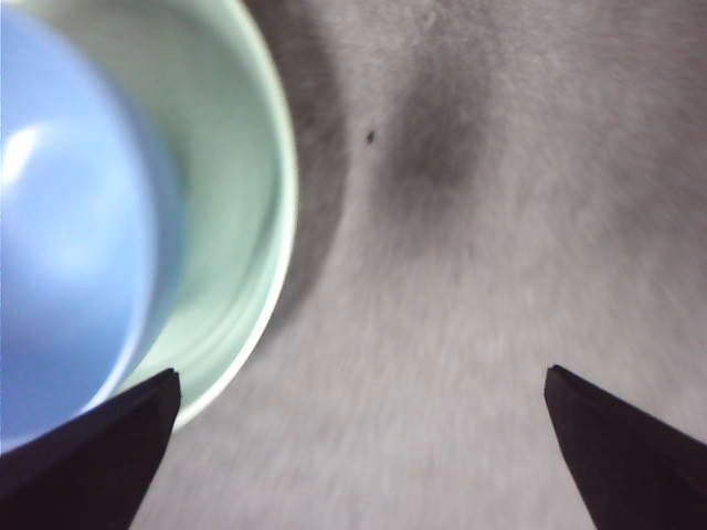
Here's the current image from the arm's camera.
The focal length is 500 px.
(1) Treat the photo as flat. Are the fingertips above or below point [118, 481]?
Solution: Above.
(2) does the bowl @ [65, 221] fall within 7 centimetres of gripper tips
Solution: No.
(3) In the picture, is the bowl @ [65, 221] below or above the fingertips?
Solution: Above.
